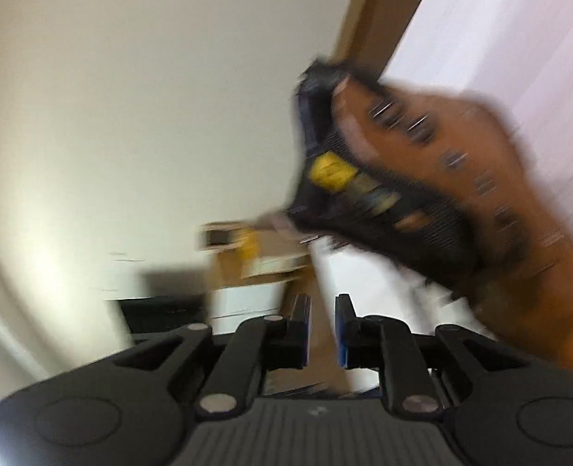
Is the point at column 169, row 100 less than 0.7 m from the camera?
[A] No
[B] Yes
[A]
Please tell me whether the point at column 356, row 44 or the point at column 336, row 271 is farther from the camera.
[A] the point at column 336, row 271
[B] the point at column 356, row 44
[B]
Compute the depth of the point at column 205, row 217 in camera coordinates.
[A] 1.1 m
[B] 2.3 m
[B]
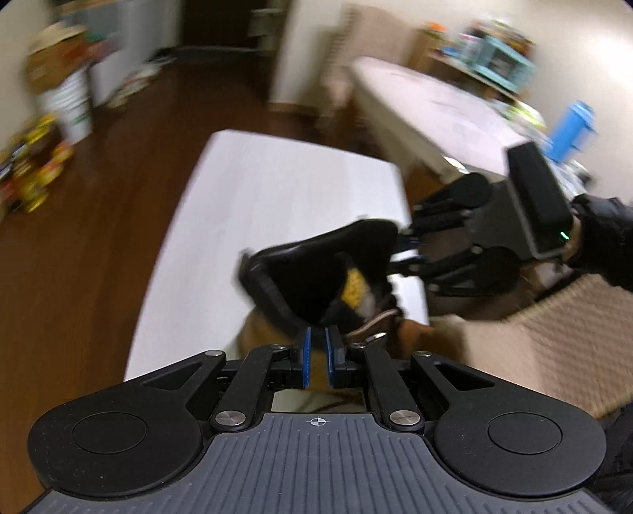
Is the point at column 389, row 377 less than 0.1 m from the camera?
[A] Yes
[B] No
[A]
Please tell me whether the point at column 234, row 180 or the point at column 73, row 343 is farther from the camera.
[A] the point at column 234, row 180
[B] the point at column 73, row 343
[B]
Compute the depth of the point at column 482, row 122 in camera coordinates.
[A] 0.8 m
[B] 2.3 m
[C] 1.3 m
[A]
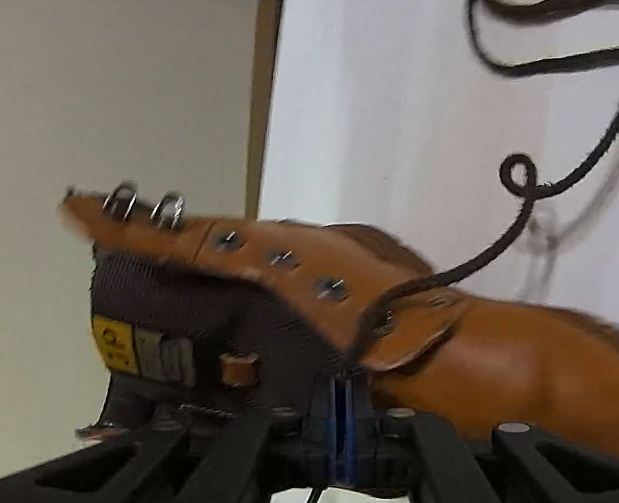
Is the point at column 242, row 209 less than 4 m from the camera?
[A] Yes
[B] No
[A]
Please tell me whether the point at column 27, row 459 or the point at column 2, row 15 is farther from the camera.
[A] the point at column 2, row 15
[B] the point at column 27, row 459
[B]
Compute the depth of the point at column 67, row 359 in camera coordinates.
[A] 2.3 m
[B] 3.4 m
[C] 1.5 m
[C]
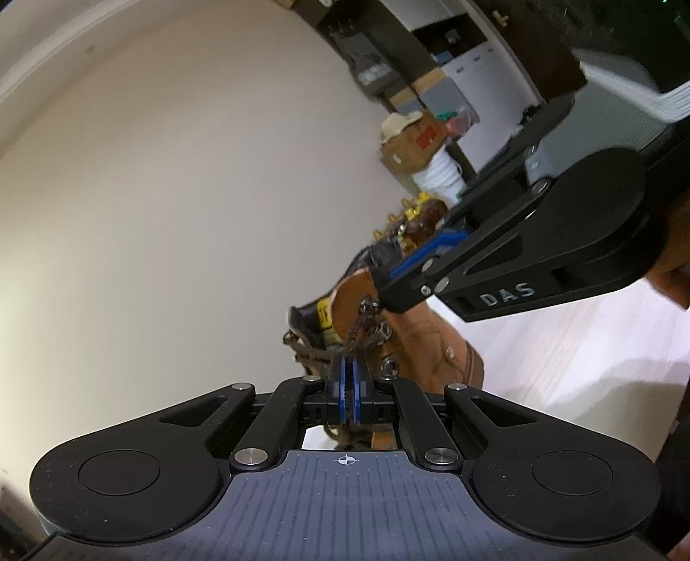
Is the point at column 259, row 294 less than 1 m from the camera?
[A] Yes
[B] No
[B]
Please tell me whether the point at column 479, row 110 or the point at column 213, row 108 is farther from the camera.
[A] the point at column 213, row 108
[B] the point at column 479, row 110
[B]
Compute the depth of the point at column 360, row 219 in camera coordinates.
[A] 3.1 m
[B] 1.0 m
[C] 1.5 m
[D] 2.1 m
[D]
